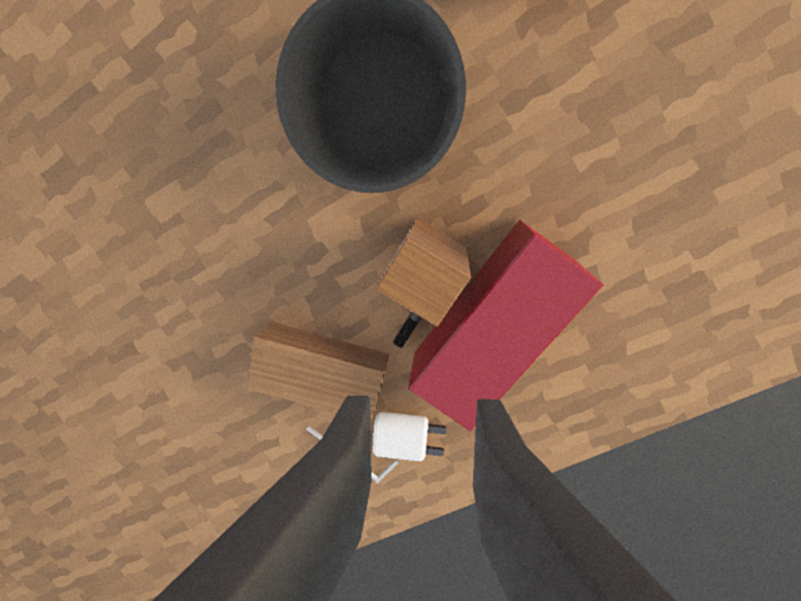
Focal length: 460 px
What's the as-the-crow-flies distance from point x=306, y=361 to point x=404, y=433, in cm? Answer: 10.3 cm.
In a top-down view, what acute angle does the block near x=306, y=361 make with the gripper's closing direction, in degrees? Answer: 14°.
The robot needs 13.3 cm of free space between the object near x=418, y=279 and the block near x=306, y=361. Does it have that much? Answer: No.
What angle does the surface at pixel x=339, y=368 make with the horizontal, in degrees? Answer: 1°.
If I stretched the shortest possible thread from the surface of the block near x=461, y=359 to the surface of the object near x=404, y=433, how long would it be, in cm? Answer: 3.6 cm.
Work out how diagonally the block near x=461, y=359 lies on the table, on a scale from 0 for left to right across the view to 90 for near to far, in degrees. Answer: 55°.
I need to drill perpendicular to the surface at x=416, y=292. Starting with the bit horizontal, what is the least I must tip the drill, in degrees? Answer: 90°.
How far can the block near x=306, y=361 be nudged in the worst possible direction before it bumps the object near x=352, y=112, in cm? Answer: 13.2 cm.
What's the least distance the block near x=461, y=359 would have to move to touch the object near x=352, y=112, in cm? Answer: 7.2 cm.
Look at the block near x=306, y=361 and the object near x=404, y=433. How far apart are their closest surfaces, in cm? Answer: 0.6 cm.
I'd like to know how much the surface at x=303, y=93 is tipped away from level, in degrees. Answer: 82°.
